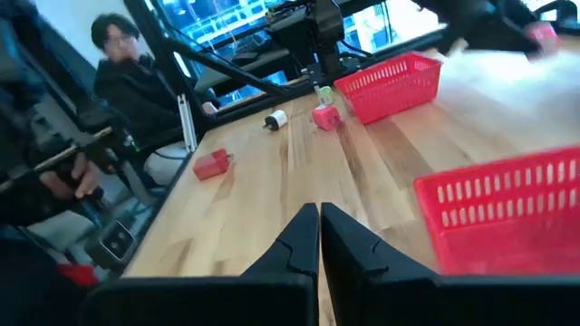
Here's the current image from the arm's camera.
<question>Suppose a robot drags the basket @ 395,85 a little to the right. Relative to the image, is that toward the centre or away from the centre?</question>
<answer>Away from the centre</answer>
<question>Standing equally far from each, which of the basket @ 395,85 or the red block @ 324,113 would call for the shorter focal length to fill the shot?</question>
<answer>The basket</answer>
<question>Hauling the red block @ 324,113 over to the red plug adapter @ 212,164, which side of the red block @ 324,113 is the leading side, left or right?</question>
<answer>Left</answer>
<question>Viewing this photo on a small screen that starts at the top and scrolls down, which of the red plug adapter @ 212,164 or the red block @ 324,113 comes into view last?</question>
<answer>The red plug adapter</answer>
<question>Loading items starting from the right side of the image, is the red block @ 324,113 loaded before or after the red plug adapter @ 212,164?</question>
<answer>Before</answer>
